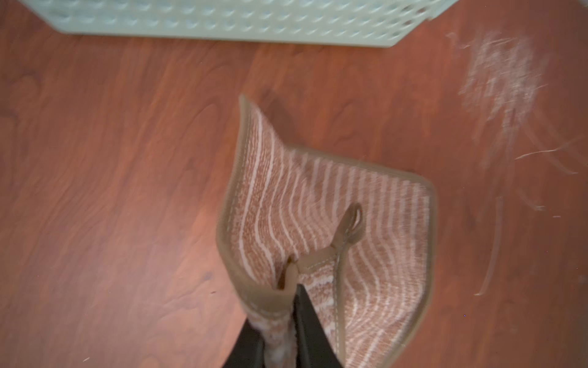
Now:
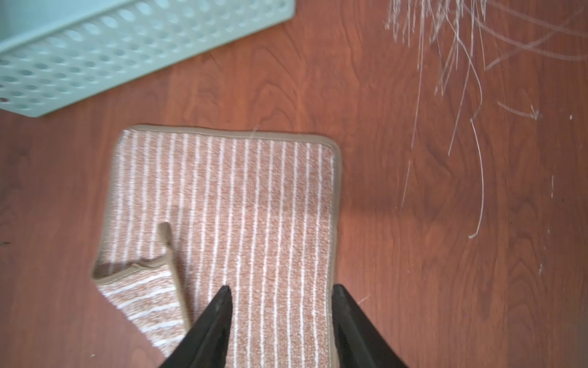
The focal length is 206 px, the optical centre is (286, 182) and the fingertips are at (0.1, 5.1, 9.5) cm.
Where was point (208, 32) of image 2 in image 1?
[320, 28]
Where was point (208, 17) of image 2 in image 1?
[336, 16]
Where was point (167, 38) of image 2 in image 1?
[283, 16]
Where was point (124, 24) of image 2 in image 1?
out of view
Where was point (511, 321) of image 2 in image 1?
out of view
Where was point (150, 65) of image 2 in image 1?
[242, 33]
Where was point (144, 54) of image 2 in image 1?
[247, 21]
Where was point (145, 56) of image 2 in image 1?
[246, 23]
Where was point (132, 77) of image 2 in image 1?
[213, 36]
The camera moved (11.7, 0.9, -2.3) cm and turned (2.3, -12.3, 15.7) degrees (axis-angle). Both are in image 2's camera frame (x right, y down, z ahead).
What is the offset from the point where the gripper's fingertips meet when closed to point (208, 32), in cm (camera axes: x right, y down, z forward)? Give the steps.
Match in image 1: (320, 28)
Lens distortion: small
Corrected for the turn = (320, 28) rotated by (-2.3, 12.3, -15.7) degrees = (322, 26)
Disparity in x = 322 - 208 = 114 px
Pixels from centre = 322 - 286 = 36 px
Depth = (focal length * move right - pixels from centre * move ahead) / disparity = (206 * 11.7 - 36 * (-2.3)) / 114 = (2410.2 - (-82.8)) / 114 = 2493 / 114 = 21.9 cm
Right of the camera: about -8.3 cm
Down from the camera: about -14.9 cm
From the fingertips = (right, down, depth) - fingertips = (-8.3, -14.9, 21.9) - (0.1, 5.1, 9.5) = (-8.4, -20.0, 12.4) cm
If I closed now, would that point be between the fingertips? no
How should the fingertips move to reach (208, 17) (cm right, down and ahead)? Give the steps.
Match in image 1: (336, 16)
Lens distortion: small
Corrected for the turn = (336, 16) rotated by (-2.3, 12.3, -15.7) degrees = (334, 8)
Disparity in x = 334 - 208 = 126 px
Pixels from centre = 334 - 286 = 48 px
Depth = (focal length * move right - pixels from centre * move ahead) / disparity = (206 * 11.7 - 48 * (-2.3)) / 126 = (2410.2 - (-110.4)) / 126 = 2520.6 / 126 = 20.0 cm
Right of the camera: about -7.6 cm
Down from the camera: about -14.9 cm
From the fingertips = (right, down, depth) - fingertips = (-7.6, -14.9, 20.0) - (0.1, 5.1, 9.5) = (-7.7, -20.0, 10.5) cm
If I closed now, would that point be between the fingertips? no
